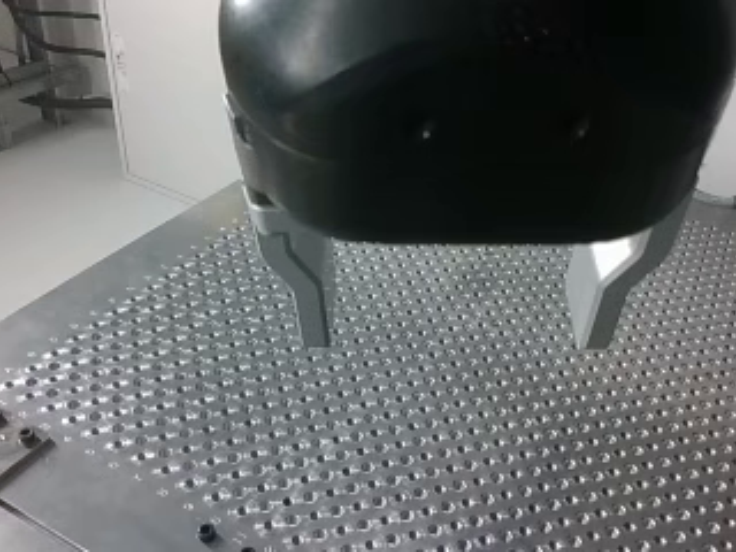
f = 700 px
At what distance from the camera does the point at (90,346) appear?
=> 545 mm
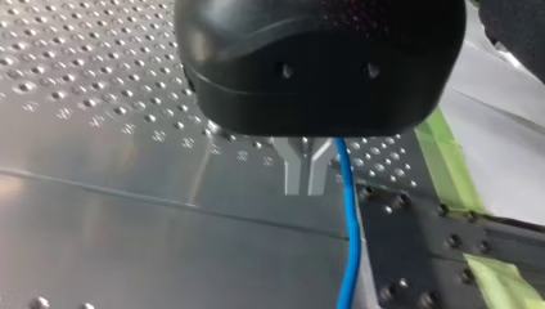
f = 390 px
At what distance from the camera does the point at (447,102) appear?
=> 465 mm
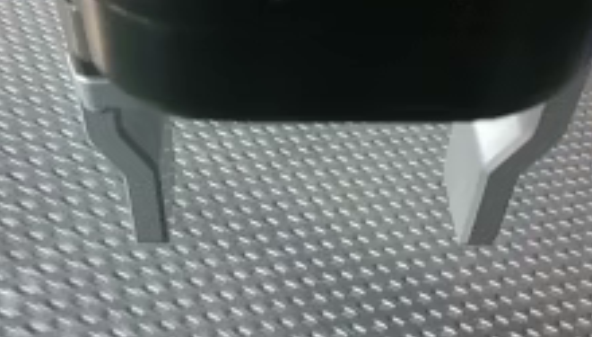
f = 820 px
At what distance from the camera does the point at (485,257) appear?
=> 576 mm
